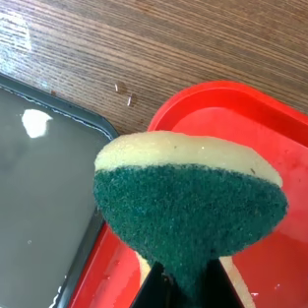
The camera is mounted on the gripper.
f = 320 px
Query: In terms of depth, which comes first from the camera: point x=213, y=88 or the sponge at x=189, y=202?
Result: Pretty sure it's the sponge at x=189, y=202.
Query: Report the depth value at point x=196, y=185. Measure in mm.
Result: About 81 millimeters from the camera.
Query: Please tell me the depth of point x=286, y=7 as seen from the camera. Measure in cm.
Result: Around 20.9 centimeters.
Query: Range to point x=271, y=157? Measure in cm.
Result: That's 21.0 centimeters.
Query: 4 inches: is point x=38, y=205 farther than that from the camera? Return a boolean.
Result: True
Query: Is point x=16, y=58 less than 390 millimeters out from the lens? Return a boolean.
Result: True
